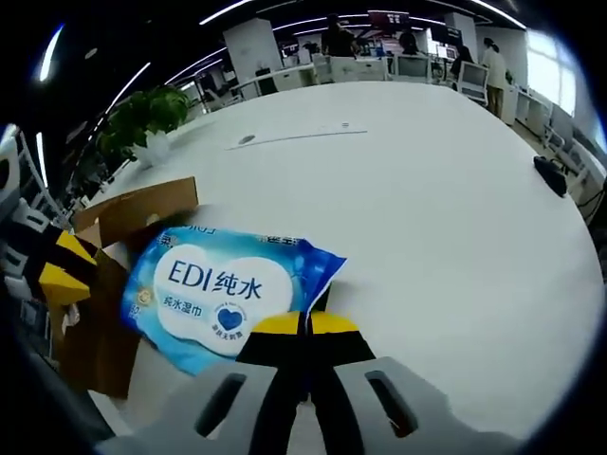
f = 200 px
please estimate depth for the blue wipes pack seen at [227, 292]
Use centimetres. 12.0 centimetres
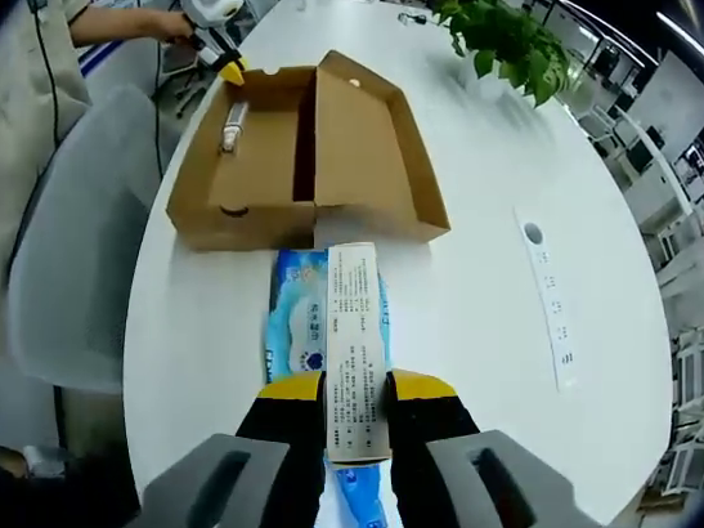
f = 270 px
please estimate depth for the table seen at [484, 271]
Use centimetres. 33.3 centimetres
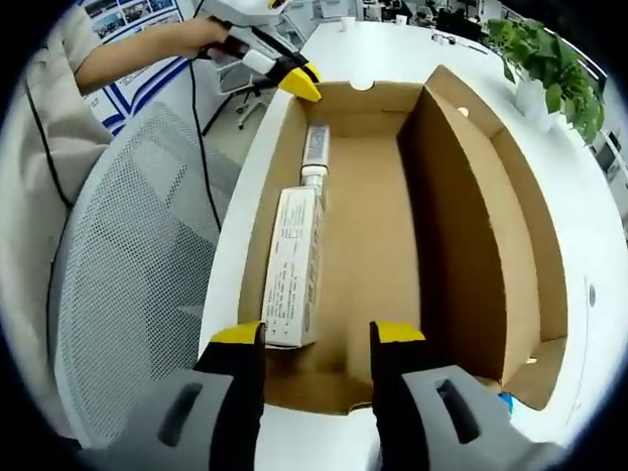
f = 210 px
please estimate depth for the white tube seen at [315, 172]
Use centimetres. 21.5 centimetres
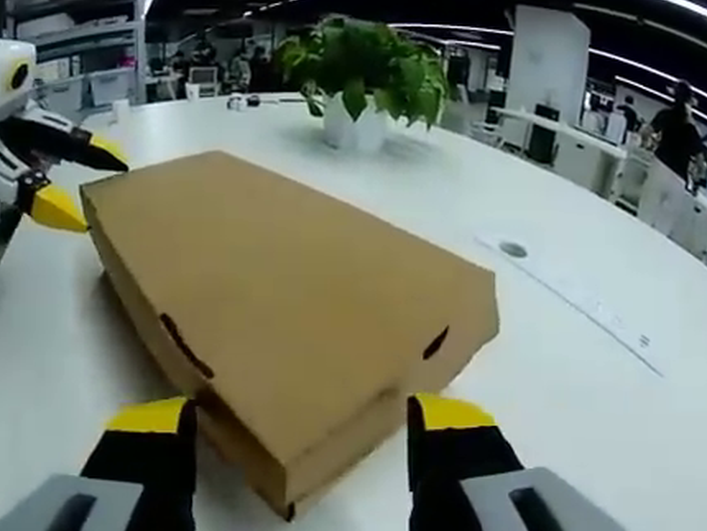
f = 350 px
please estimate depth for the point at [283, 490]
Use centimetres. 9.4 centimetres
